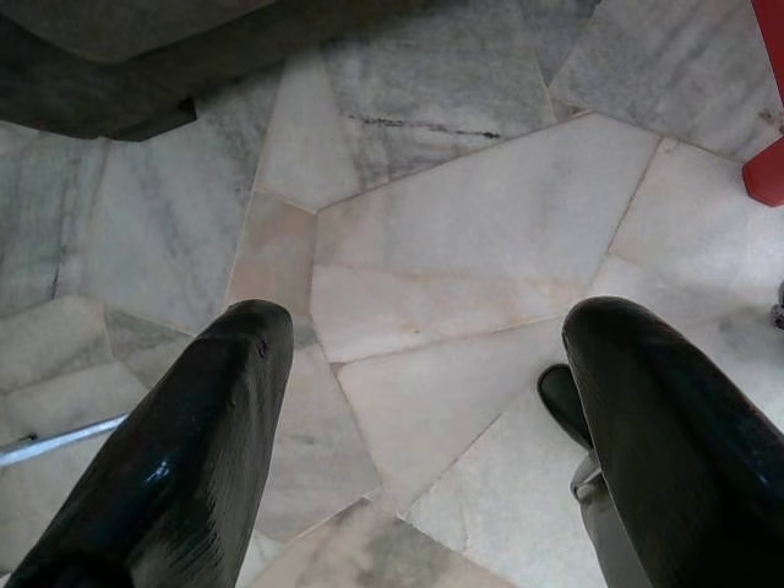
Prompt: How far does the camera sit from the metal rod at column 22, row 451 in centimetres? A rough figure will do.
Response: 61cm

